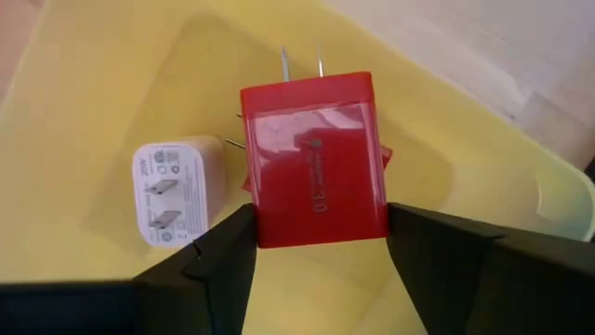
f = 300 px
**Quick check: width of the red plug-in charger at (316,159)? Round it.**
About 4 cm

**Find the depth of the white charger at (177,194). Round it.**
About 12 cm

